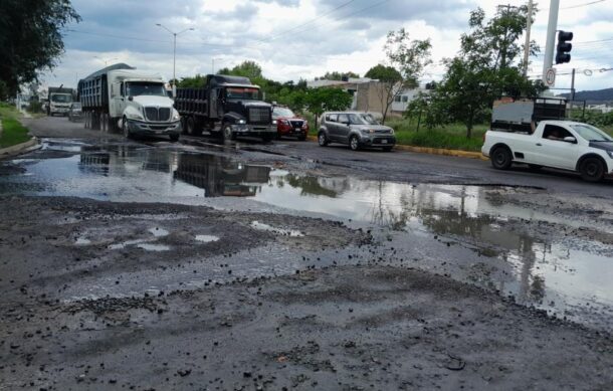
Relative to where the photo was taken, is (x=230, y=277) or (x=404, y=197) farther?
(x=404, y=197)

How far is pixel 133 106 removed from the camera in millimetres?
26672

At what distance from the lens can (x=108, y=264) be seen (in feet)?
20.5

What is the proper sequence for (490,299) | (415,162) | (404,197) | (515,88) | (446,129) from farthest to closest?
(446,129), (515,88), (415,162), (404,197), (490,299)

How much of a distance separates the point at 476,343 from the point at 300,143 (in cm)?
2642

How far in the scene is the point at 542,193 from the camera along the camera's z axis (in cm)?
1314

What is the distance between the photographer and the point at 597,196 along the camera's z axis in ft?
42.8

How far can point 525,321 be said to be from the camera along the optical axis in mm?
4980

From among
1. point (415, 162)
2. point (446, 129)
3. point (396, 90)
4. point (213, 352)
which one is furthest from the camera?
point (396, 90)

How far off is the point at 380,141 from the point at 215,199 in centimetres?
1575

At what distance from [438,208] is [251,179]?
511 cm

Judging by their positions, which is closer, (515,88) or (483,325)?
(483,325)

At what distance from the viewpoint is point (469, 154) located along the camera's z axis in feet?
78.6

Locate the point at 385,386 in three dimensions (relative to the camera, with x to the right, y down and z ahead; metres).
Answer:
(0.52, 1.26, 3.70)

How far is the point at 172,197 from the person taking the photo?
10875 millimetres

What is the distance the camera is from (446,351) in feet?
14.0

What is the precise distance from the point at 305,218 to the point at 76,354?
542 cm

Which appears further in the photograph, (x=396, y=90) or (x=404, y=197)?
(x=396, y=90)

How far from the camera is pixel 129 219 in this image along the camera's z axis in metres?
8.64

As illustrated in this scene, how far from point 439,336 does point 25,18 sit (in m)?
18.4

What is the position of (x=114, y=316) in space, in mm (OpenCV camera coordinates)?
(-1652, 1035, 4805)

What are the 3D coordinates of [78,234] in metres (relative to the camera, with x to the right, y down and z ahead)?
(-3.07, 0.53, 7.55)

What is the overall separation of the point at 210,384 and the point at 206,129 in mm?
27966
